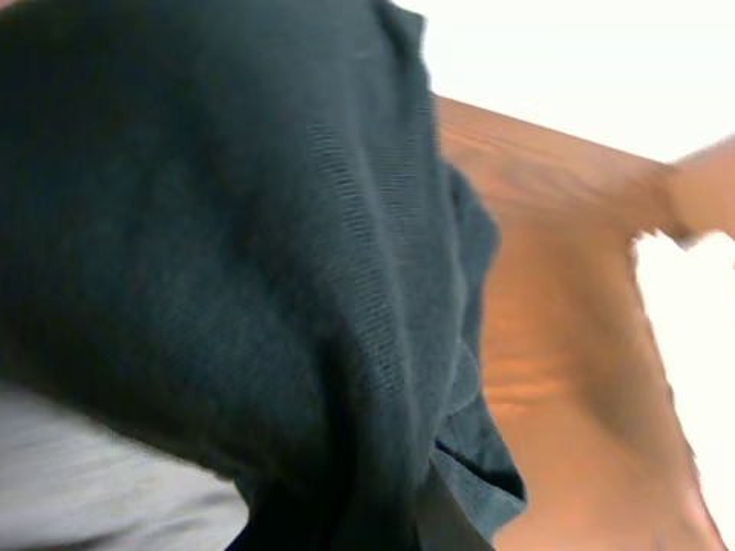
1. At what distance from the camera does the spot at pixel x=616, y=23 appear?
0.502 m.
2. How much farther from the camera is the spot at pixel x=656, y=215 than the spot at pixel x=650, y=456?
0.270 m.
3. How much distance separates the camera from the spot at pixel x=623, y=178?
0.844 m.
4. Distance between the spot at pixel x=702, y=521 and the spot at pixel x=623, y=178 please
0.522 m.
5. Which of the spot at pixel x=653, y=311 and the spot at pixel x=400, y=469 is at the greater distance from the camera?
The spot at pixel x=653, y=311.
6. Where along the depth axis is the spot at pixel x=702, y=521, counting from the camera?
0.646 m.
7. Estimate the distance that separates the spot at pixel x=650, y=456 and the spot at pixel x=653, y=311.
0.229 m.
8. Quick check: how far is the spot at pixel x=400, y=469 from the spot at pixel x=616, y=23?
0.570 m.
